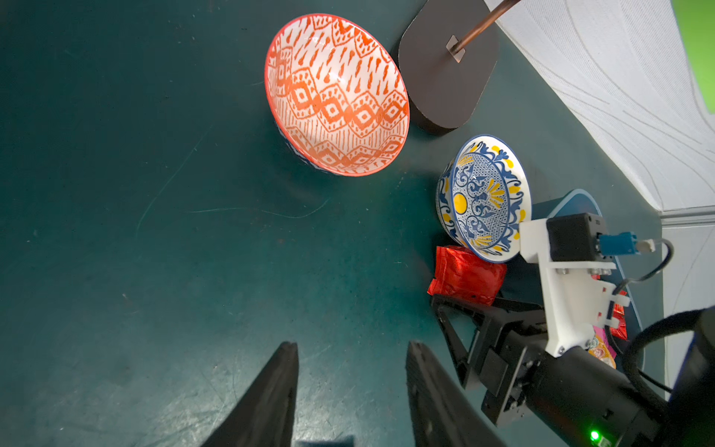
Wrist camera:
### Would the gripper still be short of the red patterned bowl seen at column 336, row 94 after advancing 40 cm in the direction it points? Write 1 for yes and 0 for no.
0

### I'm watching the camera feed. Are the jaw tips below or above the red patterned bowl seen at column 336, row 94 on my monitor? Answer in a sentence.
In the photo, the jaw tips are below the red patterned bowl seen at column 336, row 94.

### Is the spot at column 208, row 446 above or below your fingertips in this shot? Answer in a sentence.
In the shot, the spot at column 208, row 446 is below the fingertips.

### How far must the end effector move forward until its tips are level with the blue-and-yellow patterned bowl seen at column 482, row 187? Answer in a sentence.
To be level with the blue-and-yellow patterned bowl seen at column 482, row 187, the gripper must still advance 20.2 cm.

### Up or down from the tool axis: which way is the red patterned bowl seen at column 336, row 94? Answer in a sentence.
For pointing at the red patterned bowl seen at column 336, row 94, the required vertical shift in the gripper's frame is up.

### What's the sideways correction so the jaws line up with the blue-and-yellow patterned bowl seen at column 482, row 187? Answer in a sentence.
Measured left/right from the fingertips, the blue-and-yellow patterned bowl seen at column 482, row 187 sits 14.3 cm right.

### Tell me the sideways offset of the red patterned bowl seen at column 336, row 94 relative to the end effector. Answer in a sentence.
For the fingers to line up with the red patterned bowl seen at column 336, row 94, the hand should shift 1.6 cm left.

